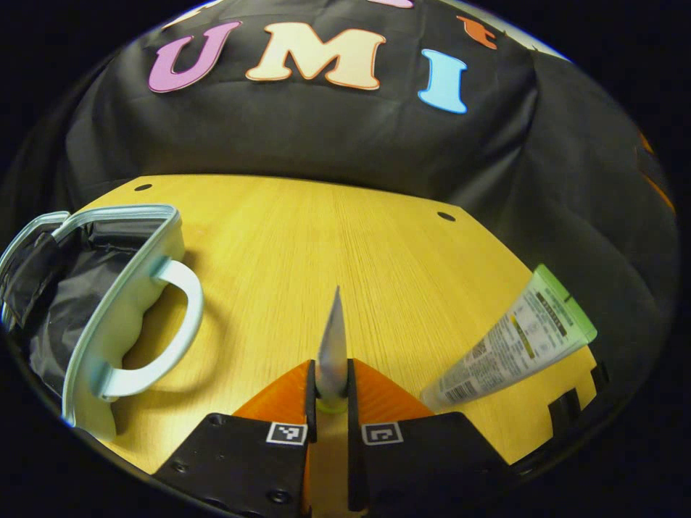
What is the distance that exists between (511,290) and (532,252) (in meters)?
0.502

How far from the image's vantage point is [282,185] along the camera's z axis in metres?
0.559

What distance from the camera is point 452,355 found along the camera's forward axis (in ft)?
0.709

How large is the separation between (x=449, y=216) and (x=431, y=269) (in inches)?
13.42

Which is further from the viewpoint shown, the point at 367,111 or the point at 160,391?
the point at 367,111

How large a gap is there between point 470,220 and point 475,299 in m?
0.427

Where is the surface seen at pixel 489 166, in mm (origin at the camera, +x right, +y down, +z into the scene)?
(486, -350, 610)

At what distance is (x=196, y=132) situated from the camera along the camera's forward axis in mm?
463

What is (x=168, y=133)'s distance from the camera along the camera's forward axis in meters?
0.435

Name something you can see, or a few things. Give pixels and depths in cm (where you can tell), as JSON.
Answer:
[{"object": "small pale tube", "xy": [333, 335]}, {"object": "wooden table", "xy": [320, 237], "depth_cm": 37.0}, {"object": "open light-blue suitcase", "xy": [121, 288]}, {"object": "larger tube", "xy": [512, 339]}]

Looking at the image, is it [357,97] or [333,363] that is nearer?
[333,363]

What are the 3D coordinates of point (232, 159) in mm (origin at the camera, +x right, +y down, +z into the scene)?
(-318, -327, 549)

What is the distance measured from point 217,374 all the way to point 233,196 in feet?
1.401

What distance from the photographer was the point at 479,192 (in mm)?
660

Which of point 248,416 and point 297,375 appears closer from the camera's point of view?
point 248,416

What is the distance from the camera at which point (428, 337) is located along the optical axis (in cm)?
23.5

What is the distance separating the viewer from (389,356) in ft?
0.677

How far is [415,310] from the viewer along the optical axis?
10.61 inches
